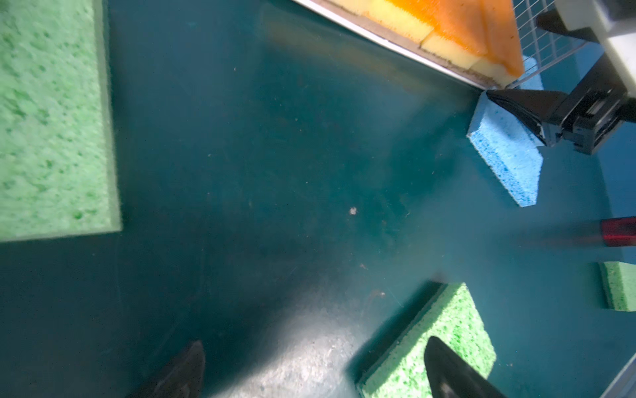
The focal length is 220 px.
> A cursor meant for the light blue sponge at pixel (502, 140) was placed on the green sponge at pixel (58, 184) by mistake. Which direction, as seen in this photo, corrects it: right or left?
Right.
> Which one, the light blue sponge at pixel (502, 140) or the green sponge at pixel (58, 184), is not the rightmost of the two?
The green sponge.
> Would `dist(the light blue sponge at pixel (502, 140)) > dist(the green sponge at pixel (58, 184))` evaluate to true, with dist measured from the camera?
Yes.
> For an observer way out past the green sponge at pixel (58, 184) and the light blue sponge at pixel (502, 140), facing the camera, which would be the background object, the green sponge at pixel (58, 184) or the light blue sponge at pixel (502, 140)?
The green sponge.
